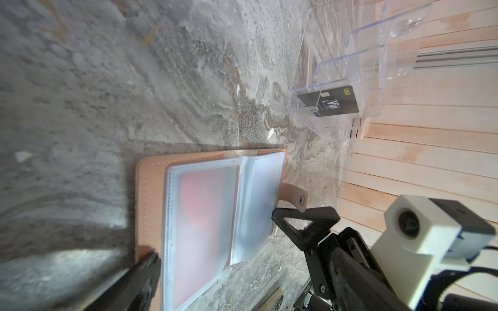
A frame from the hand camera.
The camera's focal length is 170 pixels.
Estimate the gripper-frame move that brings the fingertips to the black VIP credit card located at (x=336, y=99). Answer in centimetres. Go 10.4 centimetres right, 5.5 centimetres up and 14.2 centimetres forward.
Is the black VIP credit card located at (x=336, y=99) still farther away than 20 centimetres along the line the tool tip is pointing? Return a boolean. False
